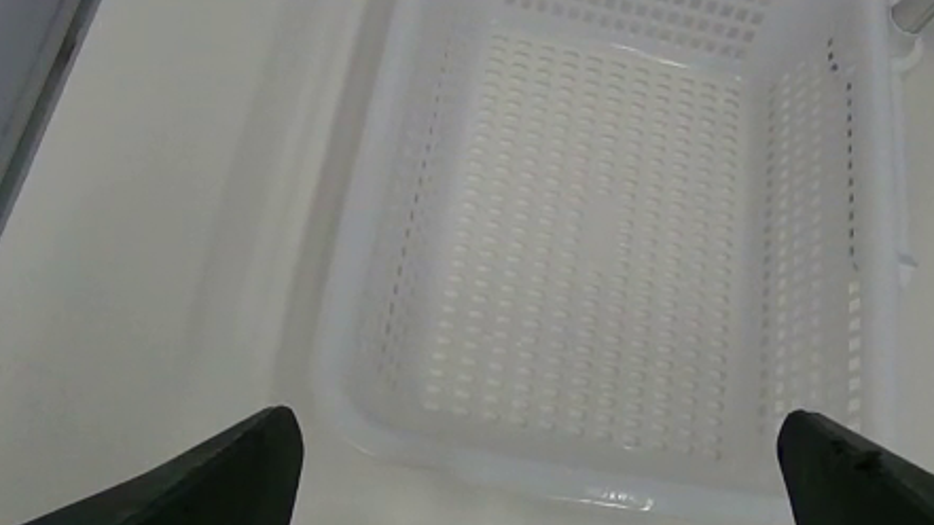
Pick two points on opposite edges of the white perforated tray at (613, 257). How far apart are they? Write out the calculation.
Actual size ≈ 26.4 cm
Opposite edges: (363, 142), (892, 247)
Size in the image = √((892 - 363)² + (247 - 142)²) = 539 px
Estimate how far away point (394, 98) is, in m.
0.389
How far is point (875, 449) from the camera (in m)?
0.119
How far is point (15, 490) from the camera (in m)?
0.394
